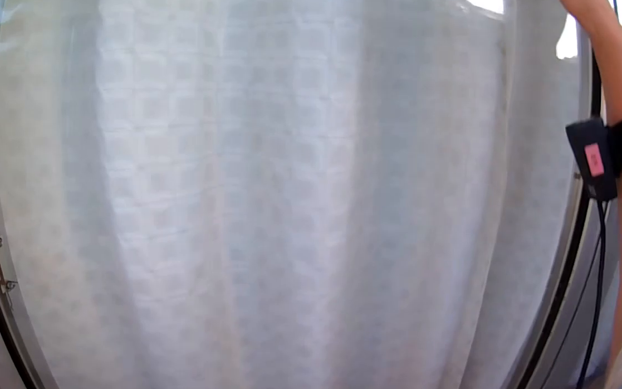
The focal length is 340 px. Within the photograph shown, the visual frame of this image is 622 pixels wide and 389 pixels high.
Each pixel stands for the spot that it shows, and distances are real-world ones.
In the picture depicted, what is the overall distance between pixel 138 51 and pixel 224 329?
39.7 centimetres

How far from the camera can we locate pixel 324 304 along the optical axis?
443 millimetres

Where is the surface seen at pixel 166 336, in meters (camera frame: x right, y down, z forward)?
(-0.188, 0.184, 0.389)

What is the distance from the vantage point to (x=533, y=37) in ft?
1.39

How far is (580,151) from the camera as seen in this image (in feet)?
0.70

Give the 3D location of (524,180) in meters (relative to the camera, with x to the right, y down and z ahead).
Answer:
(0.364, -0.023, 0.504)

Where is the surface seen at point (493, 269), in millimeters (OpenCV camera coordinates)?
(346, 144, 575)

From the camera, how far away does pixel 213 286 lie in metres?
0.46

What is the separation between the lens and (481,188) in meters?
0.39

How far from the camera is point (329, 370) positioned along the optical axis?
1.675 ft

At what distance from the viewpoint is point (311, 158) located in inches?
14.99

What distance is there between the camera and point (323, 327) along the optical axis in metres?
0.46

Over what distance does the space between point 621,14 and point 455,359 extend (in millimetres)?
630

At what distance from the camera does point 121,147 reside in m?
0.33

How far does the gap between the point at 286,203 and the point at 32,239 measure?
0.36 m
